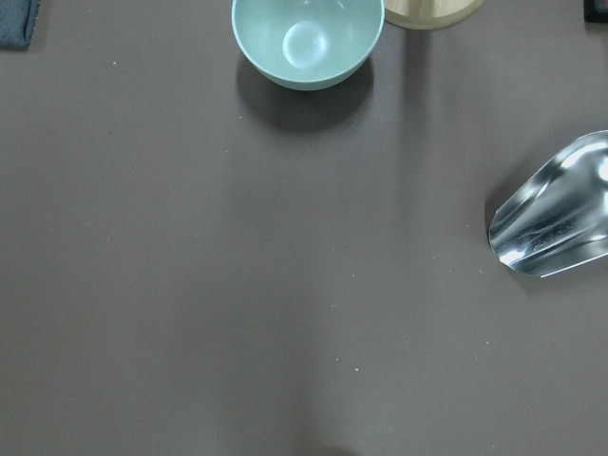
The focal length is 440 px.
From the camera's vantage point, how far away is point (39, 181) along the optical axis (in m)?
0.431

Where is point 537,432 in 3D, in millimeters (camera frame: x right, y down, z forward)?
(198, 176, 373)

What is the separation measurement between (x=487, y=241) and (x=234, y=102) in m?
0.274

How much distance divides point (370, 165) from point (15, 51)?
1.264ft

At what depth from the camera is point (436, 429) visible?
37.8 centimetres

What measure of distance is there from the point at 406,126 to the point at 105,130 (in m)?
0.294

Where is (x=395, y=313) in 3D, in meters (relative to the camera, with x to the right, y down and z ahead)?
(0.081, 0.077, 0.394)

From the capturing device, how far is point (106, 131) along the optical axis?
43.5cm

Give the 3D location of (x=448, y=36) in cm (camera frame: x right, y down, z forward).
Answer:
(14.1, -18.6, 43.0)

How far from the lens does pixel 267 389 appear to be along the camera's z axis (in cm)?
39.1

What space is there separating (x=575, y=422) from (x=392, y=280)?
193 mm

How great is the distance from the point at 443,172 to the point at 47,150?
0.386 m

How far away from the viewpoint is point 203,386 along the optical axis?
39.4 cm

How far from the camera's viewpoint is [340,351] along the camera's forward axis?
0.392m

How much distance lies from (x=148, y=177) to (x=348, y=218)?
19.7 centimetres

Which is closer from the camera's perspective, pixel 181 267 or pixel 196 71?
pixel 181 267

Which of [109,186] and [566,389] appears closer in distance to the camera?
[566,389]

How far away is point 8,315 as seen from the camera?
41.3cm

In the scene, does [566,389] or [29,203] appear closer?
[566,389]

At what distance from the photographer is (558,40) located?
1.387 feet

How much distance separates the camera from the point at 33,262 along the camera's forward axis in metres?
0.419
